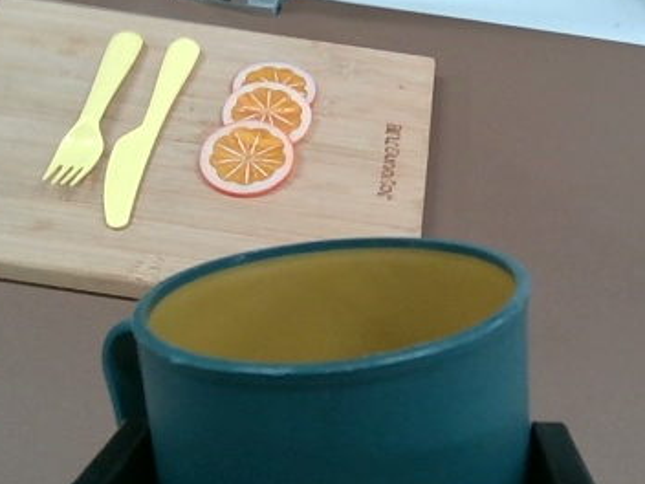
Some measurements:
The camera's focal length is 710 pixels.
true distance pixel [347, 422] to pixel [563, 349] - 30 cm.
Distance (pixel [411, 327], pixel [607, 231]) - 32 cm.
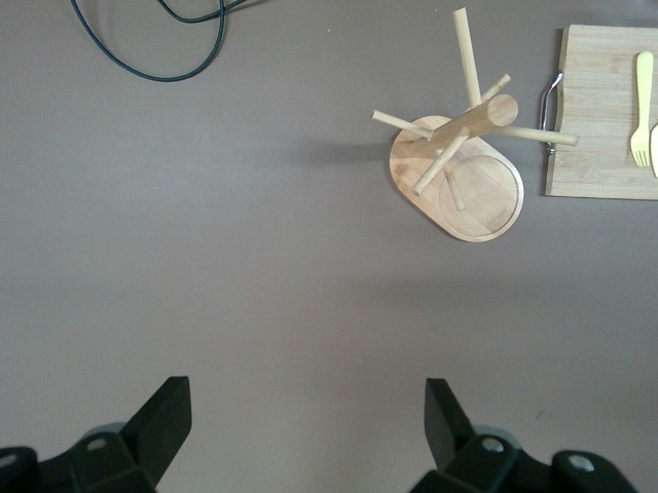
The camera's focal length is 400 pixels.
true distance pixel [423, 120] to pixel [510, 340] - 37 cm.
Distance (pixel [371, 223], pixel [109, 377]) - 48 cm.
